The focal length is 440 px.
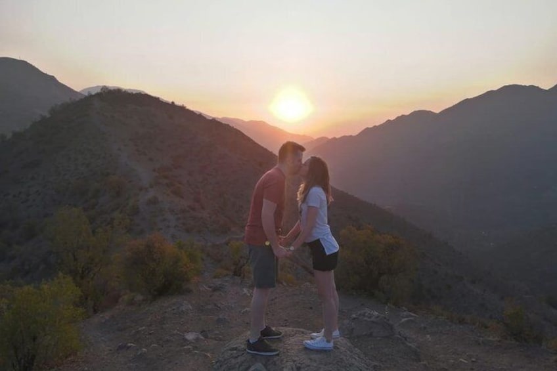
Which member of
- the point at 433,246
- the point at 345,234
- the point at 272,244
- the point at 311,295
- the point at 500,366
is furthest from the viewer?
the point at 433,246

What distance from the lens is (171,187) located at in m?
26.8

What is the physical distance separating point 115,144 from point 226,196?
33.4ft

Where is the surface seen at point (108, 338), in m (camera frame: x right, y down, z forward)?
(-2.89, 2.60, 7.53)

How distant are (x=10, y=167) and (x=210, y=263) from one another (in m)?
26.6

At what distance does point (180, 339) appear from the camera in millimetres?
6840

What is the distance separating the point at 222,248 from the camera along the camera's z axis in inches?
733

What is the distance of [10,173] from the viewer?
3325cm

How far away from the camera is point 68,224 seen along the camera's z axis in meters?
12.8

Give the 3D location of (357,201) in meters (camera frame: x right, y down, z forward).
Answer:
(8.80, 1.83, 49.28)

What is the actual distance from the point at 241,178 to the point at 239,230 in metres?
11.2

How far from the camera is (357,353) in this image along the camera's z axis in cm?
536

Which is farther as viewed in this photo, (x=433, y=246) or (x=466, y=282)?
(x=433, y=246)

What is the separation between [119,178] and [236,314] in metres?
19.9

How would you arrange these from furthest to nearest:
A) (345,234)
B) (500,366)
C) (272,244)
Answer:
(345,234), (500,366), (272,244)

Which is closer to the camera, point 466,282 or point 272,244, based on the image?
point 272,244

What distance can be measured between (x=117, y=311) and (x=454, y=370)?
637 centimetres

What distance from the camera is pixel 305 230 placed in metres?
4.46

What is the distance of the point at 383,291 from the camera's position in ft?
34.4

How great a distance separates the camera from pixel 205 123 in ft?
155

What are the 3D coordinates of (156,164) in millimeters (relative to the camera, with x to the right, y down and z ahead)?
(-8744, -1508, 31812)

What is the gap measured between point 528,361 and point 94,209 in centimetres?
2139

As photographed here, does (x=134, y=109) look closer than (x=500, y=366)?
No
